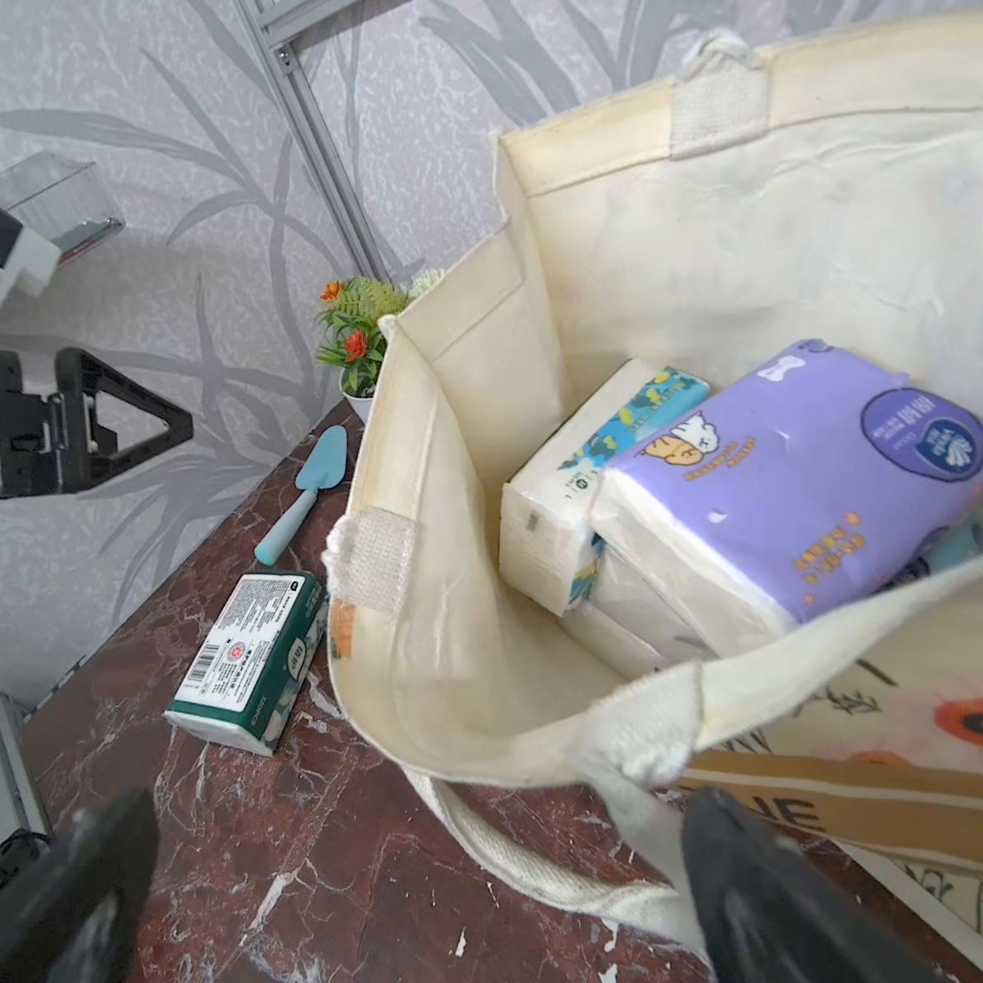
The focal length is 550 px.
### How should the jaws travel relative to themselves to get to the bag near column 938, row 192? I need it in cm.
right by 21.3, up by 9.0, forward by 19.3

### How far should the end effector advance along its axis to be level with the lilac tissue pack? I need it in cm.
13.6

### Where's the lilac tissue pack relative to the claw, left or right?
right

